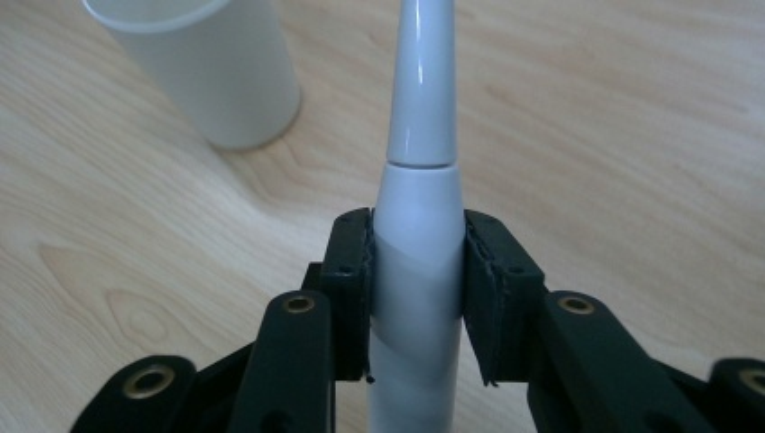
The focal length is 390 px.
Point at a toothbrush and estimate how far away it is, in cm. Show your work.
Pixel: (417, 211)
Edges: (374, 215), (462, 218)
Size in the image = √((462 - 374)² + (218 - 215)²) = 88 px
Real size ≈ 2.0 cm
Depth = focal length × real size / size in the image = 390 × 2.0 / 88 = 8.9 cm
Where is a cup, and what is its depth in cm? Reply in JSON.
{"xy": [206, 46], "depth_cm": 16.7}
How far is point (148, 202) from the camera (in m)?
0.235
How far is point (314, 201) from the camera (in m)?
0.227
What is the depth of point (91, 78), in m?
0.279
